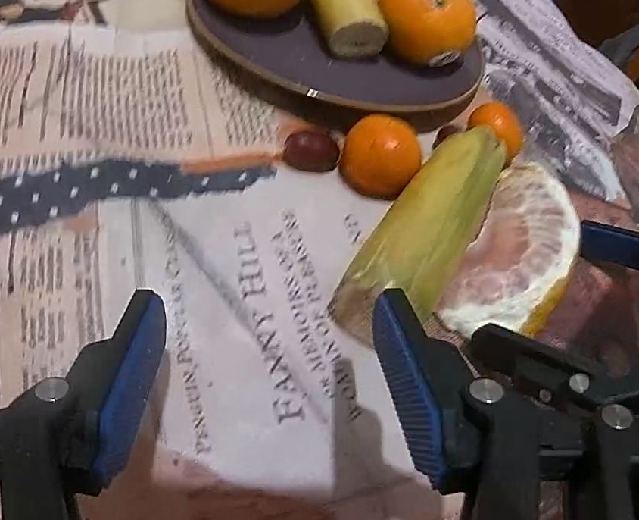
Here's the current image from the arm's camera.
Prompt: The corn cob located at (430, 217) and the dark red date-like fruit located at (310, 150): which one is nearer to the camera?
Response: The corn cob

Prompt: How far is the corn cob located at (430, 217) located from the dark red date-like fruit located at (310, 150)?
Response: Approx. 67 millimetres

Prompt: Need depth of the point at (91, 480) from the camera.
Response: Approx. 67 millimetres

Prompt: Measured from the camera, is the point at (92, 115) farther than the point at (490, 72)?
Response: No

